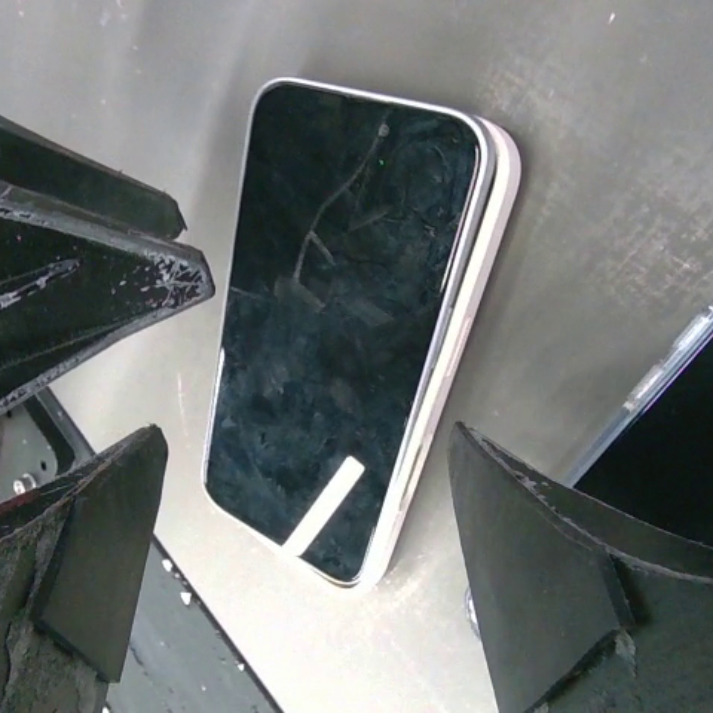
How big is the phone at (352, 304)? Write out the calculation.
Real size ≈ 14.3 cm
Edge pixels: (299, 559), (395, 98)
Size in pixels = √((395 − 299)² + (559 − 98)²) = 471 px
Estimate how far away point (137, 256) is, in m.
0.144
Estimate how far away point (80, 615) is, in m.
0.097
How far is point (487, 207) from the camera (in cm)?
14.2
